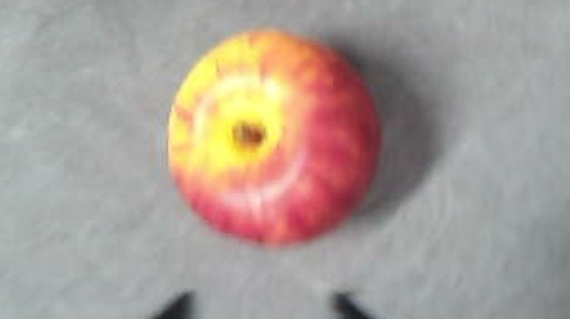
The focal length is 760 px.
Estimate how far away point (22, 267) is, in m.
0.324
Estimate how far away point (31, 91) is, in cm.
33.6
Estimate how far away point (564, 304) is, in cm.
27.4
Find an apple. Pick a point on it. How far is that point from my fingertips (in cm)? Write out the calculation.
Where the fingertips would meet: at (265, 309), depth ≈ 13.4 cm
Apple: at (273, 138), depth ≈ 24.9 cm
Forward = object depth - fingertip depth = 24.9 - 13.4 = 11.5 cm
Right of the fingertips ≈ 0.3 cm
Down from the fingertips ≈ -3.4 cm
Distance = sqrt(forward^2 + right^2 + down^2) = sqrt(11.5^2 + 0.3^2 + (-3.4)^2) = 12.0 cm
